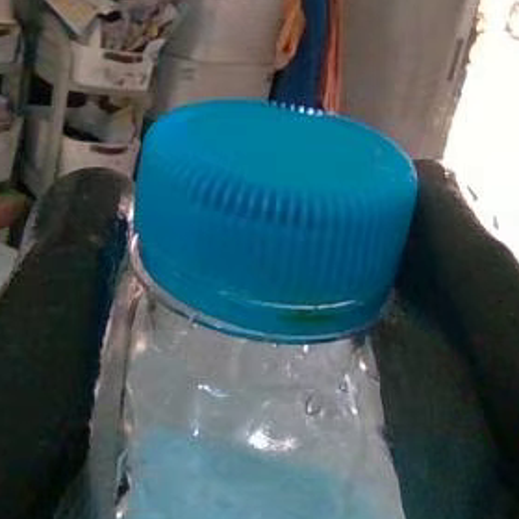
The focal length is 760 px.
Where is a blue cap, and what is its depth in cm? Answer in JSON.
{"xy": [271, 208], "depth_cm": 6.9}
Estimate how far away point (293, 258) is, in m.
0.070
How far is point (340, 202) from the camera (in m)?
0.070
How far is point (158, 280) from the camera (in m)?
0.078
